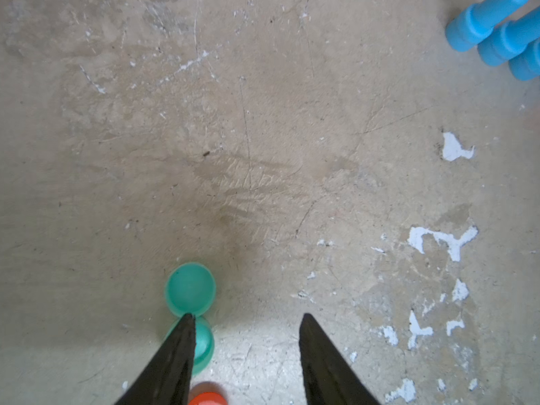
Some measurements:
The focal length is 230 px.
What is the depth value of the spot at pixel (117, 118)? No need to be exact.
approx. 0.12 m
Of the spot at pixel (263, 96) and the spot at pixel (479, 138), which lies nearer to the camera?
the spot at pixel (263, 96)
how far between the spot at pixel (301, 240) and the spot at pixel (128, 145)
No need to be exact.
approx. 0.11 m
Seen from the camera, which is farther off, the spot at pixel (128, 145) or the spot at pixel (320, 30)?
the spot at pixel (320, 30)
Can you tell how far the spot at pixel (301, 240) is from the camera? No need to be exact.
approx. 0.14 m
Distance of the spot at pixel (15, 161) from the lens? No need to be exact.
approx. 0.10 m
